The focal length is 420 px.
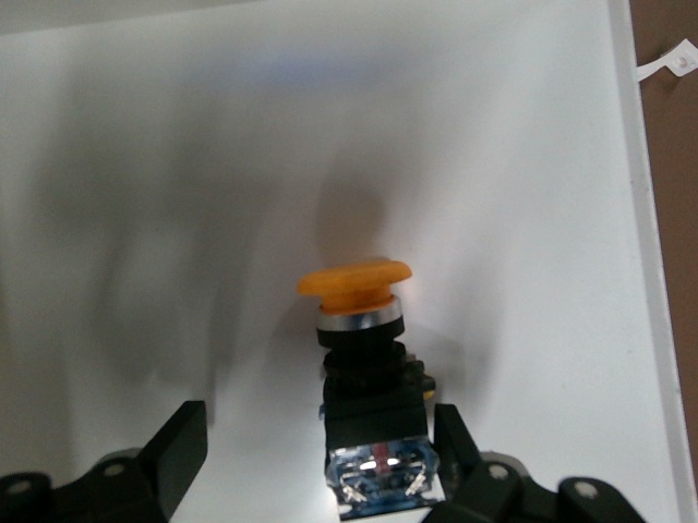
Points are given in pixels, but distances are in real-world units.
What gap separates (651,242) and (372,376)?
4.69 inches

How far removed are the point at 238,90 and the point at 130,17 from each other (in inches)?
1.82

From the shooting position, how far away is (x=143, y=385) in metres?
0.154

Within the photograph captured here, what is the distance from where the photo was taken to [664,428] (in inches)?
6.35

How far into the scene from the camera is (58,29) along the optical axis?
15.0 cm

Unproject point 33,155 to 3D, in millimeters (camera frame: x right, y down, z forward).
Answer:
(-115, -39, 151)

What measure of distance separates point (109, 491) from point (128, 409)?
0.061m

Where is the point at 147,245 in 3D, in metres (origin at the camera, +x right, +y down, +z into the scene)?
(-0.074, -0.006, 0.153)

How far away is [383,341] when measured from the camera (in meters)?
0.133

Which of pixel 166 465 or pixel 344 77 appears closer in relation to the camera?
pixel 166 465

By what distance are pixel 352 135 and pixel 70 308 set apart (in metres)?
0.121

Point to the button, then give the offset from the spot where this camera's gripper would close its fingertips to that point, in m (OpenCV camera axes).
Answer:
(360,327), offset (0.013, -0.040, -0.032)

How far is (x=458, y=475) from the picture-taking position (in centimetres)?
11.8

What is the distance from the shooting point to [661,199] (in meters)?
0.355

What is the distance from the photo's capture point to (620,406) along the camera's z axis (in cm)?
16.0

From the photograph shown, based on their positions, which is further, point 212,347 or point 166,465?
point 212,347

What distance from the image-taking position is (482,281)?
0.157 meters
